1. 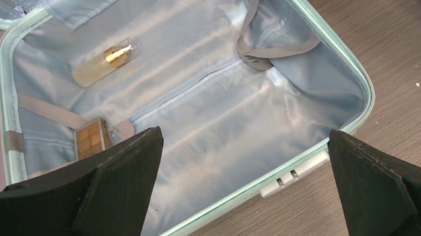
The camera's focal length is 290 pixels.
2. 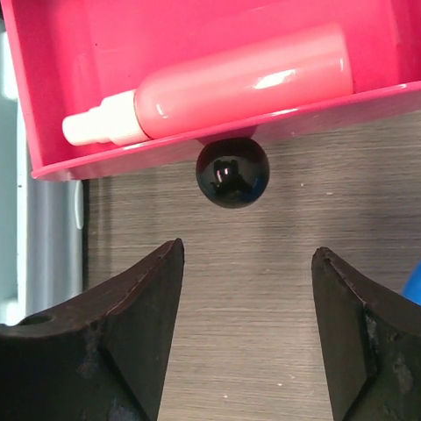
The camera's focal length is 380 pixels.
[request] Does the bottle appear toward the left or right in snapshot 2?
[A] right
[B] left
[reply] A
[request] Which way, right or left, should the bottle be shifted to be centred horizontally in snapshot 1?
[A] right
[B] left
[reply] A
